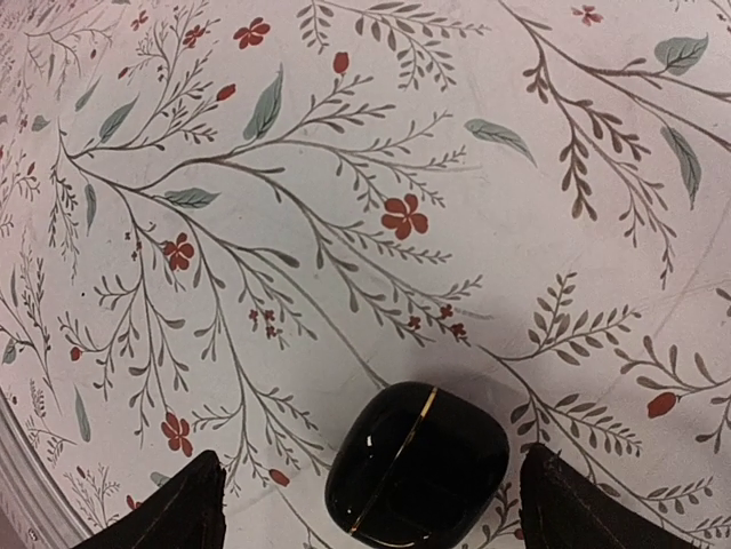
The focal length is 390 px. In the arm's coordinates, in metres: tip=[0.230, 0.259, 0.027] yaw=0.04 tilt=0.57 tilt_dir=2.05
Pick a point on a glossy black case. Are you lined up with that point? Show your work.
Glossy black case: at (419, 466)
Spot straight below the gripper: (372, 471)
Gap right in the picture ≈ 0.012 m
Gap up in the picture ≈ 0.003 m
Picture right, in the arm's axes = (cos(yaw), sin(yaw)) = (cos(0.04), sin(0.04)) = (0.999, 0.040)
Picture up, in the arm's axes = (-sin(yaw), cos(yaw)) = (-0.040, 0.999)
Move = gap right · picture right + gap up · picture up = 0.012 · (0.999, 0.040) + 0.003 · (-0.040, 0.999) = (0.012, 0.003) m
Goal = tip + move = (0.230, 0.259) + (0.012, 0.003) = (0.242, 0.262) m
Distance to move = √(0.012² + 0.003²) = 0.012 m
Lined up (within 0.02 m)? 0.012 < 0.02, so yes
